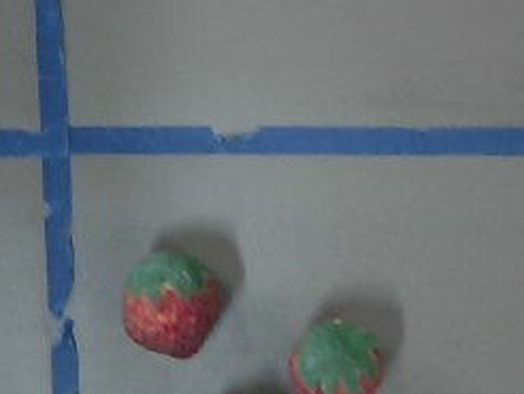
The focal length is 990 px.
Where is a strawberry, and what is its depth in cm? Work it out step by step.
Position in the image: (171, 294)
Edges: (147, 348), (191, 259)
Apparent size = sqrt((191 - 147)^2 + (348 - 259)^2) = 99 px
True size ≈ 3.2 cm
Distance = focal length * true size / apparent size = 990 * 3.2 / 99 = 32.0 cm
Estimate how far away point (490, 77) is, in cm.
33.3
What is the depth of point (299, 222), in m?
0.342
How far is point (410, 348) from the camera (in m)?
0.347
